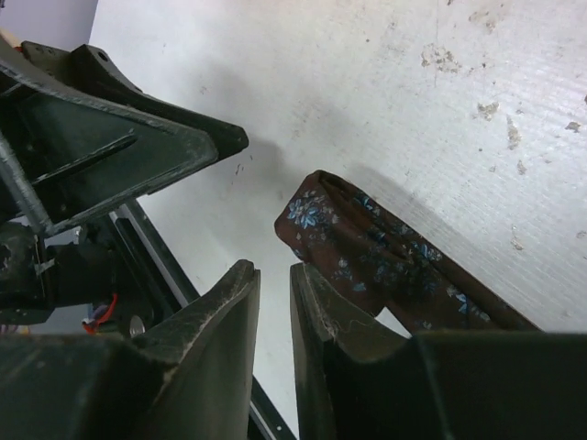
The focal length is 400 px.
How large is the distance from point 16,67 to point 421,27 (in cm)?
18.5

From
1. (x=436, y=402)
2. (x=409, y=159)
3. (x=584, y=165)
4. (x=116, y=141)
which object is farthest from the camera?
(x=409, y=159)

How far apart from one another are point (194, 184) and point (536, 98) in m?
0.25

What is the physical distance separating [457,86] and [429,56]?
0.02 m

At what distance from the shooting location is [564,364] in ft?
0.11

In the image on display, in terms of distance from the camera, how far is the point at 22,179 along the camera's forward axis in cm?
16.6

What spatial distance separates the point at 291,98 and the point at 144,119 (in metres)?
0.11

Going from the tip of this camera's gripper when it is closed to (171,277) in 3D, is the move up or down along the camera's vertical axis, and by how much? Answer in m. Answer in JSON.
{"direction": "down", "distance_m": 0.035}

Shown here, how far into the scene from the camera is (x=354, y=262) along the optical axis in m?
0.17

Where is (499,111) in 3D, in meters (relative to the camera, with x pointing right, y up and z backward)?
(0.088, 0.046, -0.171)

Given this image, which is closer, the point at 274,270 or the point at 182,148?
the point at 182,148

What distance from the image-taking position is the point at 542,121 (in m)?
0.16

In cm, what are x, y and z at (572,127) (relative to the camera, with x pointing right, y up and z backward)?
(10.7, 3.5, -15.4)

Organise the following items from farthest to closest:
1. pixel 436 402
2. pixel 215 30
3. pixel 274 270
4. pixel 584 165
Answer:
pixel 215 30 → pixel 274 270 → pixel 584 165 → pixel 436 402

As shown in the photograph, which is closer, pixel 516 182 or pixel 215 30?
pixel 516 182

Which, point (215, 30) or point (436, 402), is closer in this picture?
point (436, 402)

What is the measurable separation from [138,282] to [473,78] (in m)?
0.33

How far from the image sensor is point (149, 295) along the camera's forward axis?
0.37 m

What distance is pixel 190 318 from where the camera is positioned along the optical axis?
0.09 m

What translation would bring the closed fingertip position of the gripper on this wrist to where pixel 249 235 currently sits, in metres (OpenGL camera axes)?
(-0.024, 0.007, -0.133)

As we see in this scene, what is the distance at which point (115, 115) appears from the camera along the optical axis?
0.17 m

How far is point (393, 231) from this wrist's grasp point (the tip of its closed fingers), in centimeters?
7.3

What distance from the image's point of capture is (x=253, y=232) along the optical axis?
0.28 metres

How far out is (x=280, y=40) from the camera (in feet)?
0.86

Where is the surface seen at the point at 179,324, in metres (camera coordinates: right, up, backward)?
(-0.024, -0.022, -0.084)

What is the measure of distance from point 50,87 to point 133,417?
0.557 feet

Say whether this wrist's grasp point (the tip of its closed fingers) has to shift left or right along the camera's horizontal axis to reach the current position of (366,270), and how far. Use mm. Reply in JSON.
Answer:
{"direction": "right", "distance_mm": 38}
